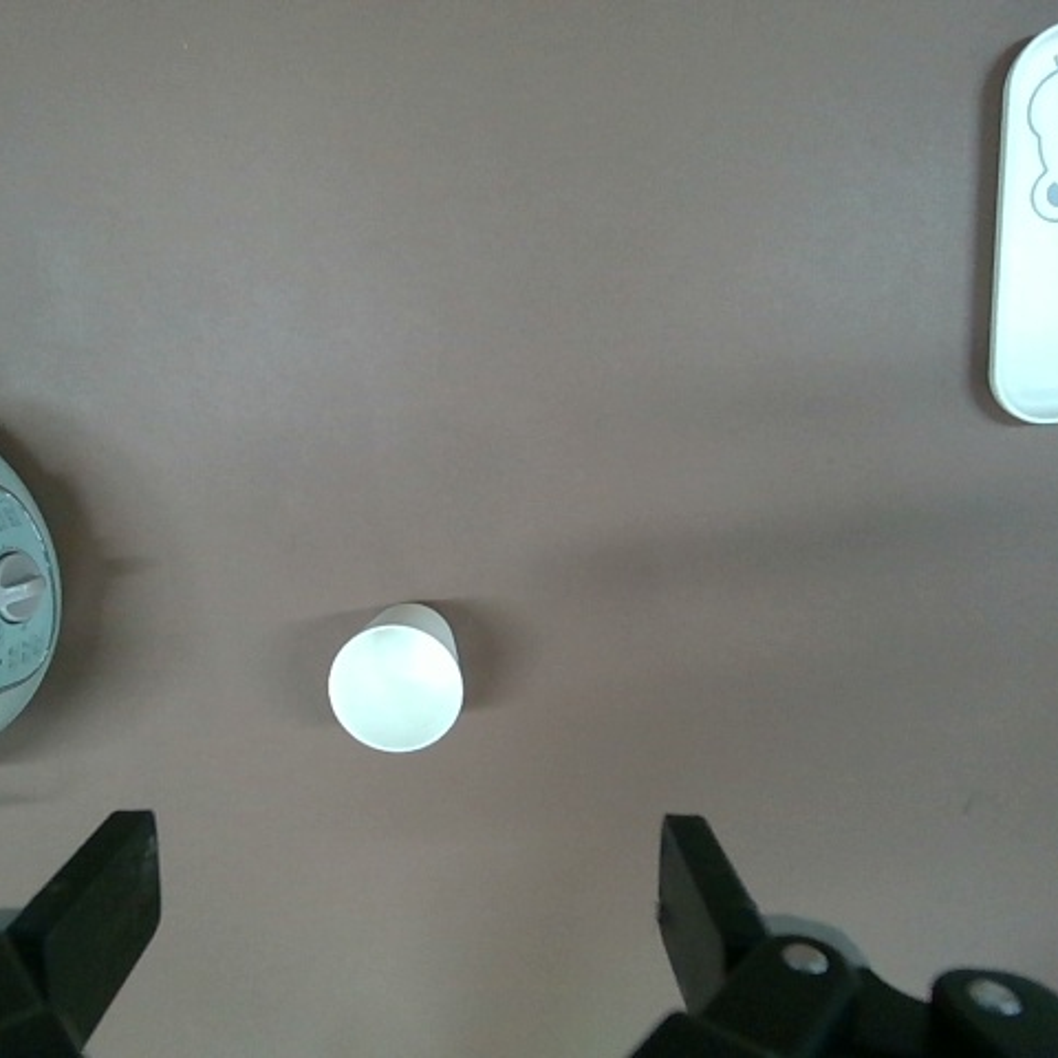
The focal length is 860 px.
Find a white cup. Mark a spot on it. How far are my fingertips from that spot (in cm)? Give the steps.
Where the fingertips would meet: pixel (409, 861), depth ≈ 16.4 cm
White cup: pixel (395, 677), depth ≈ 48.8 cm
Forward = object depth − fingertip depth = 48.8 − 16.4 = 32.4 cm
Right of the fingertips ≈ -2.8 cm
Down from the fingertips ≈ 1.7 cm
Distance = √(forward² + right² + down²) = √(32.4² + (-2.8)² + 1.7²) = 32.6 cm
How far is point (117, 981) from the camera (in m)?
0.135
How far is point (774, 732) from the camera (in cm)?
56.9
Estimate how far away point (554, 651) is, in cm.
56.4
